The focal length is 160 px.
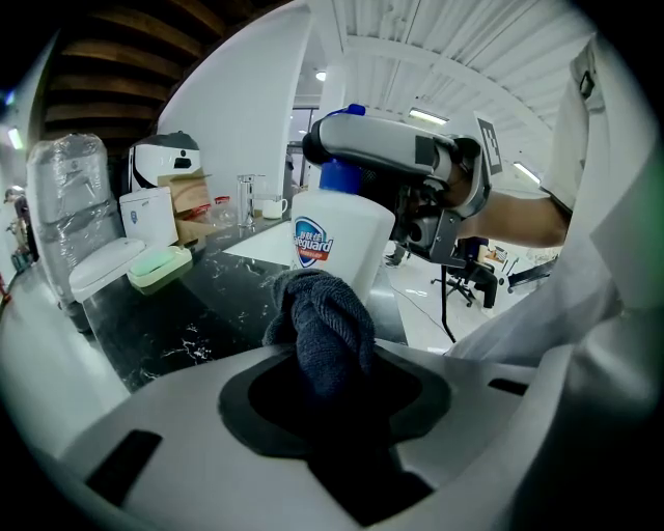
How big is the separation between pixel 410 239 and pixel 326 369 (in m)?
0.139

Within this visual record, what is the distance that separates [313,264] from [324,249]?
0.044 feet

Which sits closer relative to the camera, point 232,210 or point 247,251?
point 247,251

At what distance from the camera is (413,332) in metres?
1.273

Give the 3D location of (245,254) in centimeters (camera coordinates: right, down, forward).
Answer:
(-19.1, -2.0, 31.8)

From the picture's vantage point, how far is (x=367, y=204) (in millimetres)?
89

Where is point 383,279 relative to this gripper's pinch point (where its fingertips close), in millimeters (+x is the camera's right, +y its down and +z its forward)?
(96, -21, 199)

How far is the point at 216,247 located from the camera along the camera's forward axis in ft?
1.058

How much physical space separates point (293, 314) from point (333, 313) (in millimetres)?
29

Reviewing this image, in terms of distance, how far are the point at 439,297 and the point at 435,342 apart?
0.866 metres

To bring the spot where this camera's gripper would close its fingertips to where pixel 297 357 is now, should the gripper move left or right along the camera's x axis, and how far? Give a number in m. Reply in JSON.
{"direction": "left", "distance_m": 0.029}

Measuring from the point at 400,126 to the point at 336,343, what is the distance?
0.446 ft

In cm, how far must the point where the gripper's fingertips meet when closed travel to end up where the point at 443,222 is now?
12.8

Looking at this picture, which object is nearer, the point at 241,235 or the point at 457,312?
the point at 241,235

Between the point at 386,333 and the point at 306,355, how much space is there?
13.5cm

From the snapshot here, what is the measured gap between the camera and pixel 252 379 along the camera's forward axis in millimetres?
60

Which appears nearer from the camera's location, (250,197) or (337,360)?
(337,360)

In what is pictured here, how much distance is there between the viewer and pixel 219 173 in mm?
1024

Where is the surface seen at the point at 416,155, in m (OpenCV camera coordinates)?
(0.054, -0.070, 0.081)

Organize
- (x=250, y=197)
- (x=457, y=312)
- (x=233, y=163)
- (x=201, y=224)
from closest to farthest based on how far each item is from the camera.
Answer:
(x=250, y=197), (x=201, y=224), (x=233, y=163), (x=457, y=312)

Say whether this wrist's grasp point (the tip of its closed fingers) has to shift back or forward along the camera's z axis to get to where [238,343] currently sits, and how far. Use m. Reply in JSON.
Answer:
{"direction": "forward", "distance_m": 0.027}

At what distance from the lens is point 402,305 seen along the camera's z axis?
160.6cm

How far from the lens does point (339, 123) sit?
0.235 feet

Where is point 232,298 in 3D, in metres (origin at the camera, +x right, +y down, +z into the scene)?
(-0.136, 0.048, 0.192)

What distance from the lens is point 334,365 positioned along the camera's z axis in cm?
7.5

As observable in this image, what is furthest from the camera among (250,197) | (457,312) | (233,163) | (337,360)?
(457,312)

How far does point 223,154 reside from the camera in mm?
953
